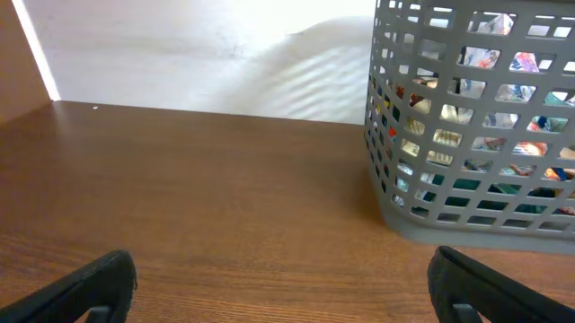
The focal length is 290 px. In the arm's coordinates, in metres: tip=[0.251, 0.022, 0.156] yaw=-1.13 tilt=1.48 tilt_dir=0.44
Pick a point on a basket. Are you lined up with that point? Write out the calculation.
Basket: at (470, 109)
Where the gripper would land, going straight down: below the image
Gap right in the image ≈ 0.143 m
Gap up in the image ≈ 0.153 m
Image right, in the arm's axes = (cos(yaw), sin(yaw)) = (cos(-1.13), sin(-1.13)) = (0.427, -0.904)
Image up, in the arm's axes = (-sin(yaw), cos(yaw)) = (0.904, 0.427)
Move = gap right × image right + gap up × image up = 0.143 × (0.427, -0.904) + 0.153 × (0.904, 0.427) = (0.199, -0.064) m
Goal = tip + move = (0.251, 0.022) + (0.199, -0.064) = (0.450, -0.042) m
Distance to move = √(0.199² + (-0.064)²) = 0.209 m
Lined up (within 0.02 m)? 0.209 ≥ 0.02, so no
